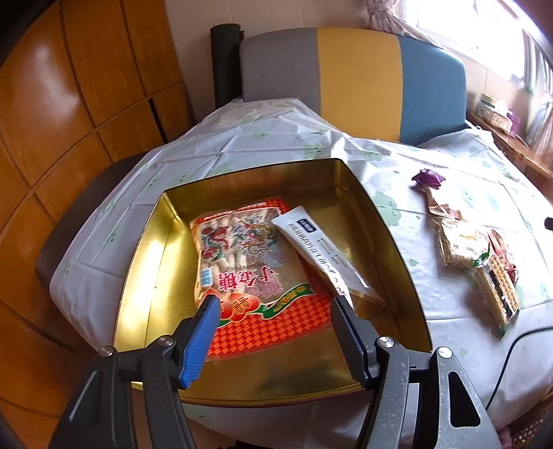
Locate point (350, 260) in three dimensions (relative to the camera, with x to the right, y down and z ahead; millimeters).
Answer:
(84, 40, 232)

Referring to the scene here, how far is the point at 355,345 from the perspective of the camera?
0.233ft

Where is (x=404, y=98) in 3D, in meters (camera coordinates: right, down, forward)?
(0.569, -0.580, 0.723)

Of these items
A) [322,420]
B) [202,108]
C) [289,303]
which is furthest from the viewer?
[202,108]

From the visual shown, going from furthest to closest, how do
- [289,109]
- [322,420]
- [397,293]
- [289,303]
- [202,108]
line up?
[202,108]
[289,109]
[289,303]
[397,293]
[322,420]

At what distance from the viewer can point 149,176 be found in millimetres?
469

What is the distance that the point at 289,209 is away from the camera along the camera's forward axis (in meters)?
0.30

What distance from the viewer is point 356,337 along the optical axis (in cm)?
7.5

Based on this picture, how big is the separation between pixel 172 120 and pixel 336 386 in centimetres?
141.6

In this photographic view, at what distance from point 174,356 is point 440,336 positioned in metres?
0.24

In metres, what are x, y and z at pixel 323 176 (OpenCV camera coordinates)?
(0.069, -0.071, 0.308)

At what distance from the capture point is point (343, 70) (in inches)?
29.02

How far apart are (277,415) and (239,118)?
748mm

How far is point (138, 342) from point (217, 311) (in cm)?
16.2

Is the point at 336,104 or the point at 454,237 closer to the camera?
the point at 454,237

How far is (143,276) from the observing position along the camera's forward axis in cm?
22.4

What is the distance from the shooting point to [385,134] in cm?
85.2

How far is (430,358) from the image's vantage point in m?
0.06

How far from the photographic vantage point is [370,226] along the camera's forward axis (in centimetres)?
23.1

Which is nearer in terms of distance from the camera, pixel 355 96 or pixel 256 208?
pixel 256 208

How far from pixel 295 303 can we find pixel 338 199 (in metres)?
0.17

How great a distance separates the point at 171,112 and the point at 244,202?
45.72 inches
